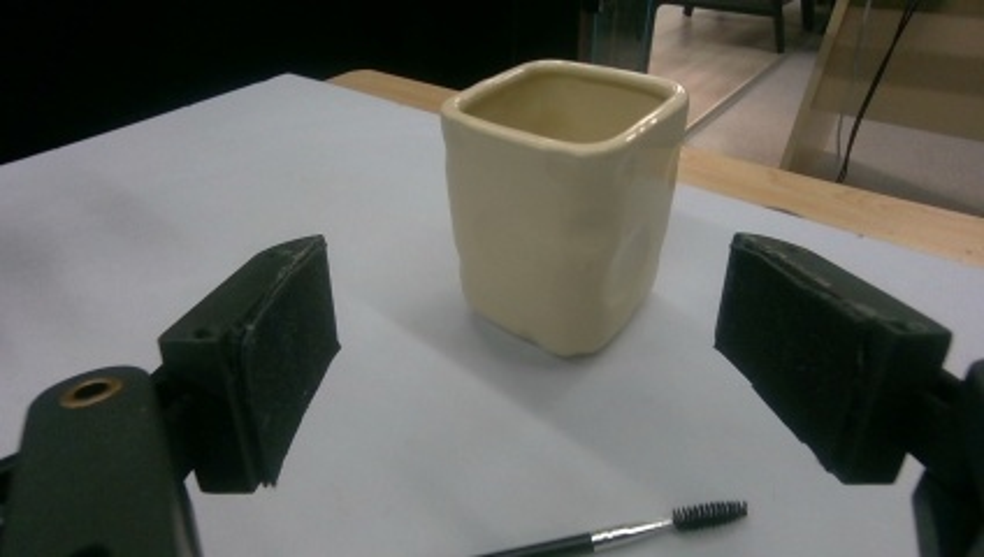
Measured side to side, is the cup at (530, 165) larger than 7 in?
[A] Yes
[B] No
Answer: [B] No
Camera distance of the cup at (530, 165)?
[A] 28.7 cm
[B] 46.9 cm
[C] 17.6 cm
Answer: [C] 17.6 cm
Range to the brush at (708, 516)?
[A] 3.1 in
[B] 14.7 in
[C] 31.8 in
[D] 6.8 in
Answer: [D] 6.8 in
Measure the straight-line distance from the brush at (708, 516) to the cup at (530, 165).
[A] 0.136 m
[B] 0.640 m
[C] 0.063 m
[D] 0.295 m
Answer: [A] 0.136 m
